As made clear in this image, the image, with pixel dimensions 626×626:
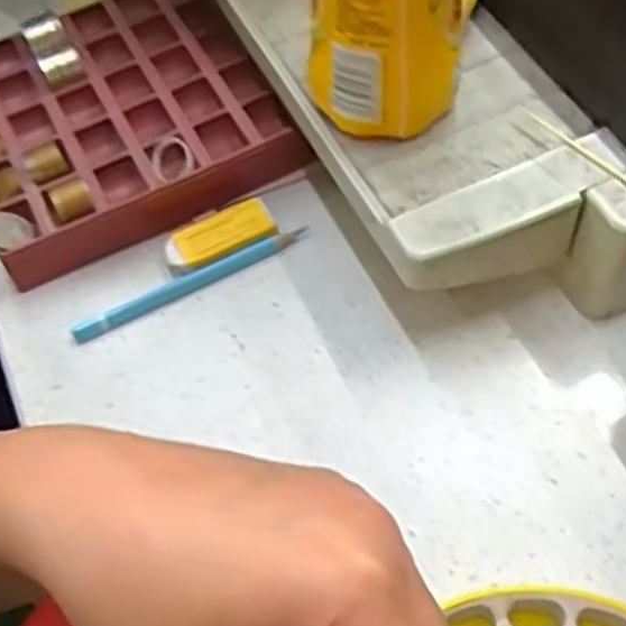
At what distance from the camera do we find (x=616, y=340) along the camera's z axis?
383mm

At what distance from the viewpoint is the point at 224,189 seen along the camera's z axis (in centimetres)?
42.2

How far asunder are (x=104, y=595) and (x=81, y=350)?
203mm

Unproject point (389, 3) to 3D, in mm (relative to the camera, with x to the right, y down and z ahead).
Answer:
(28, -112, 323)

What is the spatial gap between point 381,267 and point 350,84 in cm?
8.3

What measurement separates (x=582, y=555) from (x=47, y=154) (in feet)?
0.935

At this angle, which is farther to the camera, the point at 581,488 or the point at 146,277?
the point at 146,277

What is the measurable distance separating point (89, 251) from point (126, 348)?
56 mm

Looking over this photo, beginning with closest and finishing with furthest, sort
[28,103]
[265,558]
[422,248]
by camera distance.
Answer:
1. [265,558]
2. [422,248]
3. [28,103]

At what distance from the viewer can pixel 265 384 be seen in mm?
377

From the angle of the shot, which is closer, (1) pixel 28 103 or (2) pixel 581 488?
(2) pixel 581 488

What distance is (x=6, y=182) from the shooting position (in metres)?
0.409

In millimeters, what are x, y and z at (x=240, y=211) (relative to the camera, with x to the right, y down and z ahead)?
(-34, -48, 417)

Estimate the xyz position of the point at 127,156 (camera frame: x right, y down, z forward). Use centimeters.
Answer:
(-8.7, -7.3, 41.4)

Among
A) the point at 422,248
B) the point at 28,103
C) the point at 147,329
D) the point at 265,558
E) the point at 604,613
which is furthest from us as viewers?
the point at 28,103

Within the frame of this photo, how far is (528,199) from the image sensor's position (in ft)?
1.141

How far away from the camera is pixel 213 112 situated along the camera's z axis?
0.427 m

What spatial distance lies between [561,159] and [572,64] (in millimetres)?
56

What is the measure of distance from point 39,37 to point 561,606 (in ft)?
1.164

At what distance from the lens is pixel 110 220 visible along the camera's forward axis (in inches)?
15.93

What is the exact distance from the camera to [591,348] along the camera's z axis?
38.2 cm

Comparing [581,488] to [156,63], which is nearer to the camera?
[581,488]

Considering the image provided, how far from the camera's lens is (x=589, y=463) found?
35.2cm
